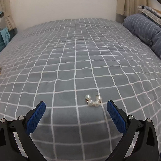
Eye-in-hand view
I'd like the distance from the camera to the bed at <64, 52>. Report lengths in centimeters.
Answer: 28.8 centimeters.
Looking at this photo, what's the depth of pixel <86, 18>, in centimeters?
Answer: 69.5 centimeters.
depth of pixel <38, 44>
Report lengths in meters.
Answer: 0.379 meters.
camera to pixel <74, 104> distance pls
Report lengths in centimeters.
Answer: 14.4 centimeters.
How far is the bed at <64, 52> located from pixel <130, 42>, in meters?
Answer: 0.485 meters.
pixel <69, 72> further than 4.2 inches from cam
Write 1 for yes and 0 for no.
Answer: 1
